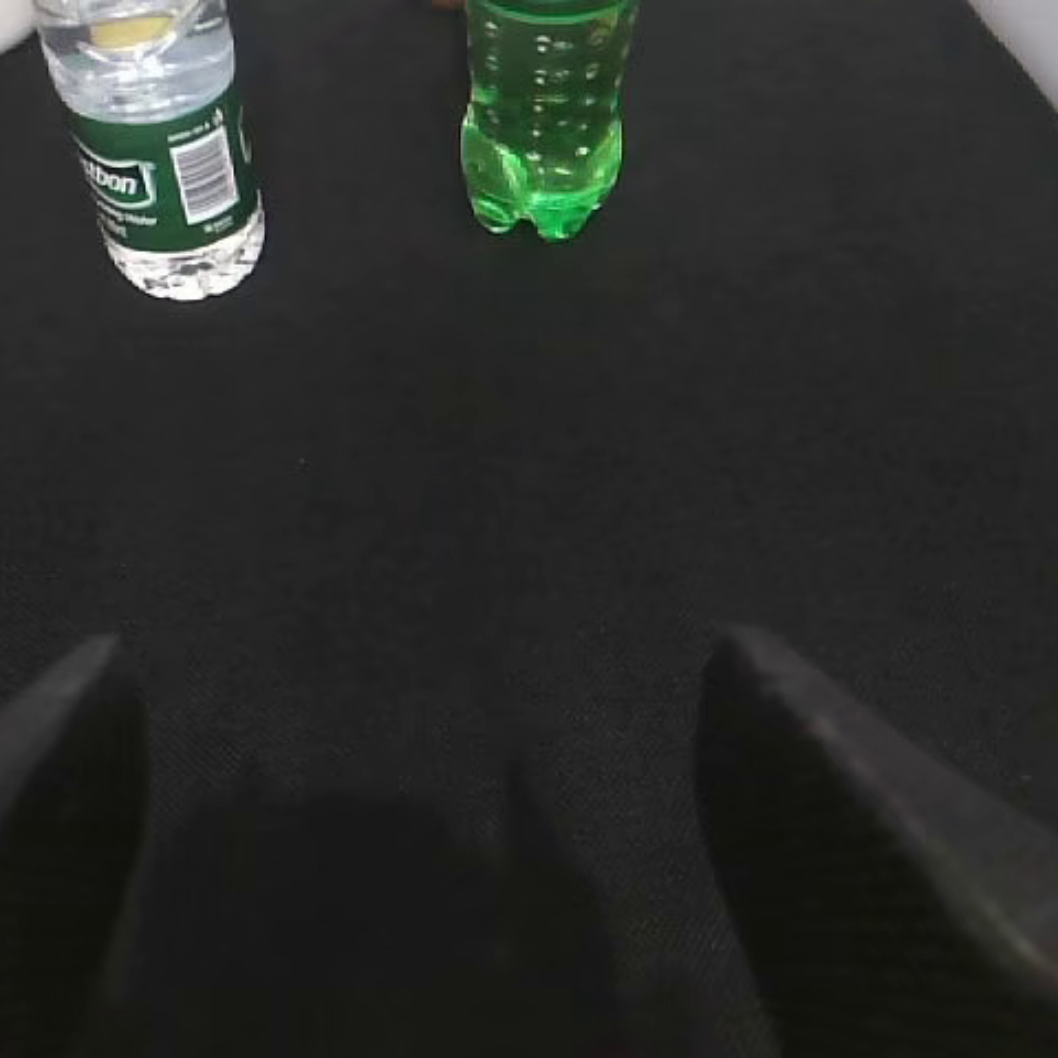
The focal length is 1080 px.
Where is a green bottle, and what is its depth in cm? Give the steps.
Location: (549, 109)
Edge pixels: (464, 116), (622, 122)
Apparent span = √((622 - 464)² + (122 - 116)²) = 158 px
Physical span ≈ 5.6 cm
Depth = focal length × physical span / apparent span = 1080 × 5.6 / 158 = 38.3 cm
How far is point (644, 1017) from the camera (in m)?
0.24
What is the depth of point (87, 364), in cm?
35.2
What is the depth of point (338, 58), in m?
0.46
